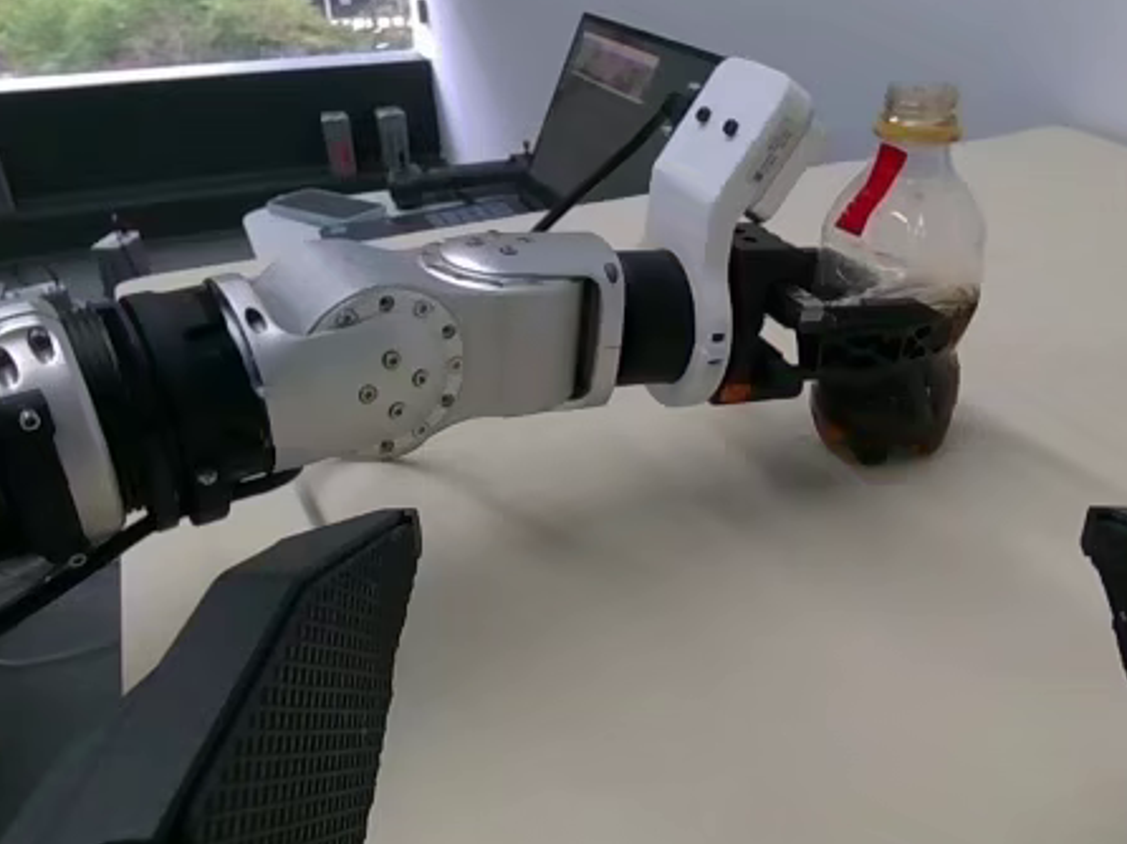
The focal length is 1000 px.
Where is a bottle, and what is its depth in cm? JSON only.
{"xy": [903, 236], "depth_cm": 38.8}
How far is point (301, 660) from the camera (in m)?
0.073
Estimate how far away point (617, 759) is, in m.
0.302
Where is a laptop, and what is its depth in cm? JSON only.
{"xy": [617, 77], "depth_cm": 101.7}
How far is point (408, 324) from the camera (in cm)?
30.3
